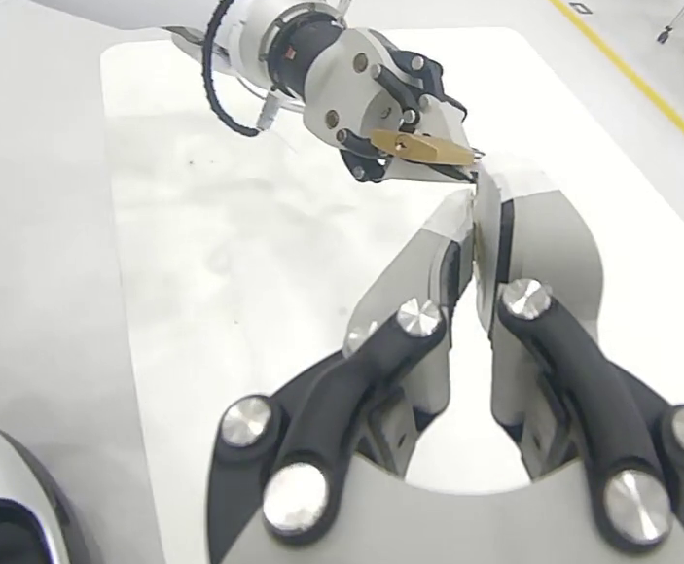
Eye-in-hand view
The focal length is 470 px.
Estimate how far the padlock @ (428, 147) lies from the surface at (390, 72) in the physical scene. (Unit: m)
About 0.054 m, straight-line.
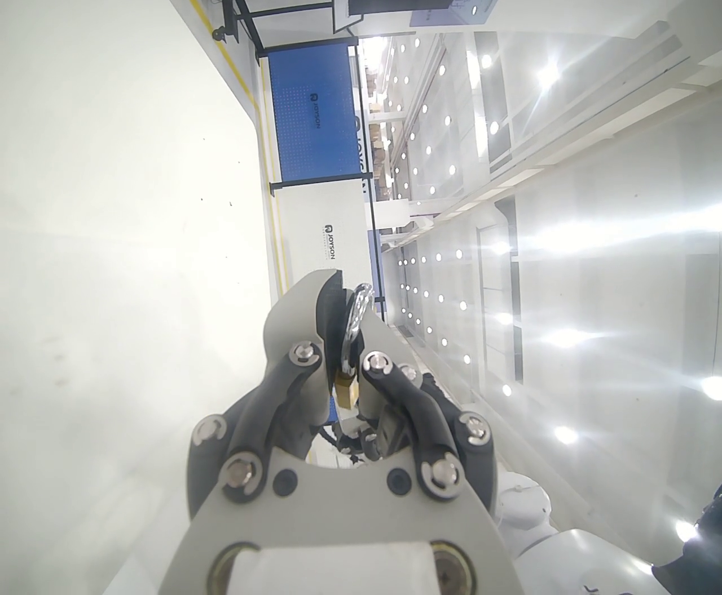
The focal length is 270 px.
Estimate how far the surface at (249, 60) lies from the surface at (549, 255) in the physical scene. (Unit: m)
About 5.109 m, straight-line.
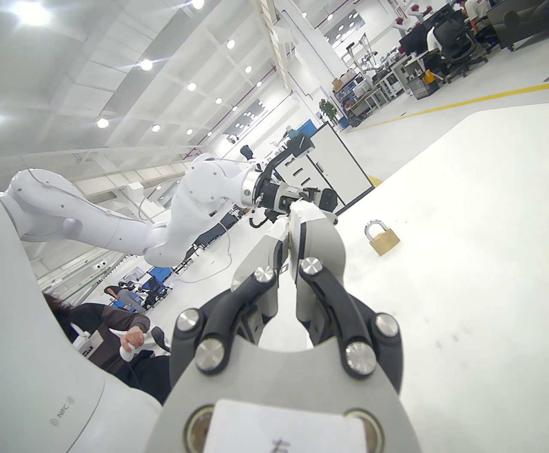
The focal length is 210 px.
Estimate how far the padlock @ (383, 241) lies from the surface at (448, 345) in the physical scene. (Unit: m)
About 0.195 m, straight-line.
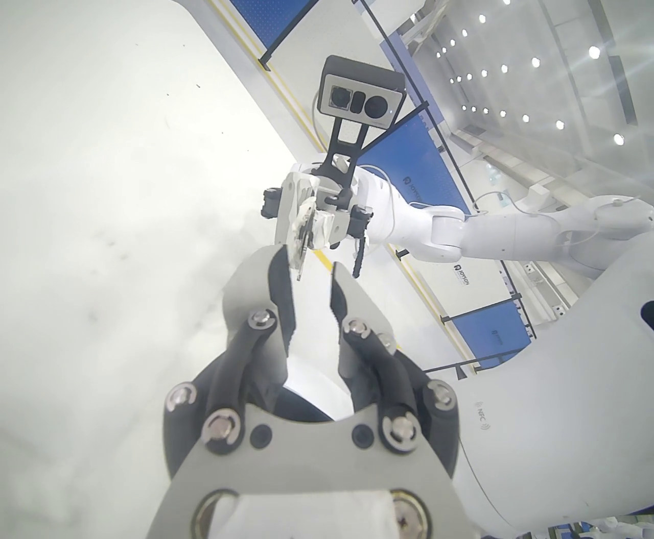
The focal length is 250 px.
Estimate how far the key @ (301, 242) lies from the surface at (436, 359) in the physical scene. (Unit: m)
About 3.600 m, straight-line.
